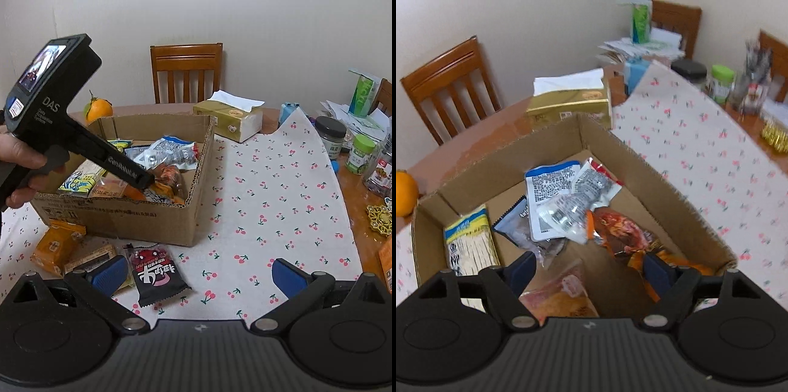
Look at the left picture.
- the gold tissue box near (229, 117) distance to camera (centimeters): 43.9
- the spot at (354, 251) minus the spot at (159, 353) depth (centimeters): 21.5
- nearest to cam (the orange fruit near (99, 109)|the orange packet near (54, 247)): orange packet
- range to the gold trinket near (382, 220) (centimeters): 28.1
- distance from camera to the spot at (107, 133) (centimeters): 45.9
- depth of the tan packet near (94, 259) (centimeters): 24.6
